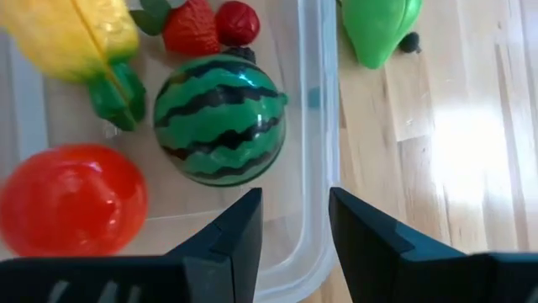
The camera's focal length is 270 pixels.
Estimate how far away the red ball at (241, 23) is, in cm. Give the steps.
True size ≈ 2.6 cm
Endpoints: (216, 23), (259, 23)
Size in the image = 259 − 216 = 43 px
Depth = focal length × true size / size in the image = 270 × 2.6 / 43 = 16.3 cm
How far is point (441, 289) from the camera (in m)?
0.046
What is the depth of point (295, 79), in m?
0.191
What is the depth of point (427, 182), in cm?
23.7
